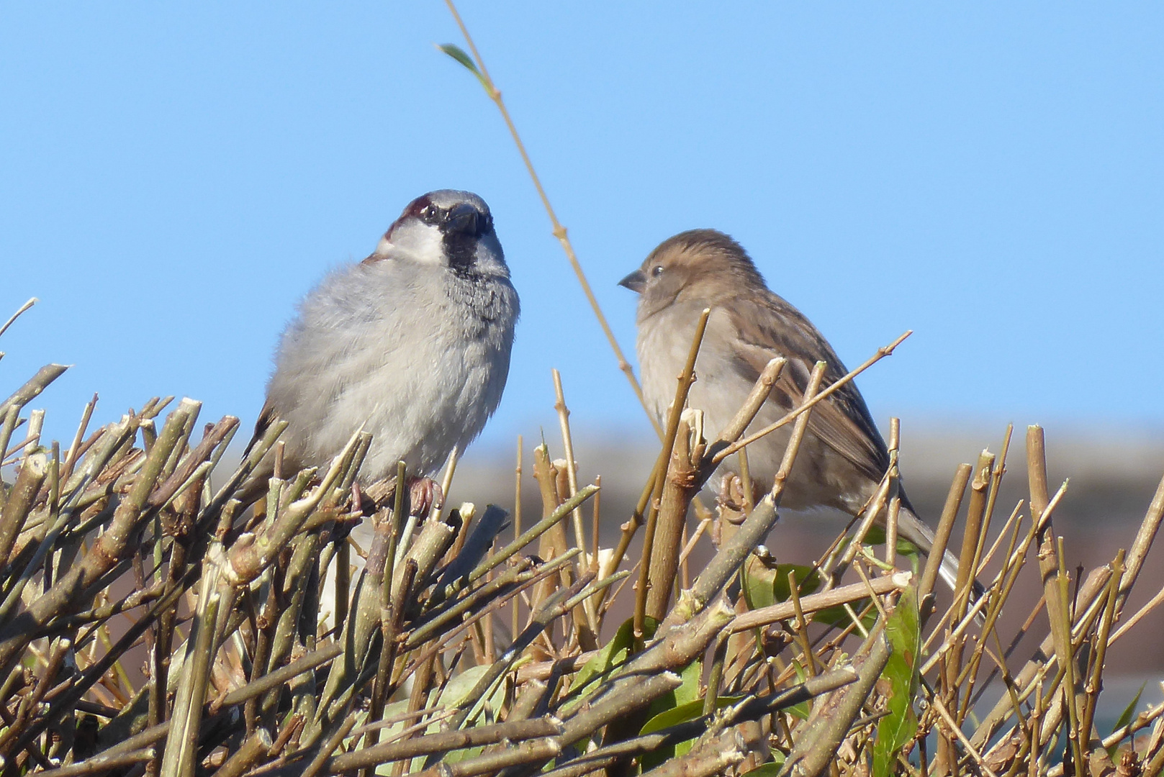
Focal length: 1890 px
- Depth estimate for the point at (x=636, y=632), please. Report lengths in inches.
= 19.6
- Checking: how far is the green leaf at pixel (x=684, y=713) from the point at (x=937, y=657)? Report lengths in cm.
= 7.3
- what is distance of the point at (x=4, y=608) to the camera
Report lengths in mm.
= 462
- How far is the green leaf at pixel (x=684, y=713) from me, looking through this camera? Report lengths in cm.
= 48.3
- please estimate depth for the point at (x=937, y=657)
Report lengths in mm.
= 505
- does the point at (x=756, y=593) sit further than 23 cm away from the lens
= yes
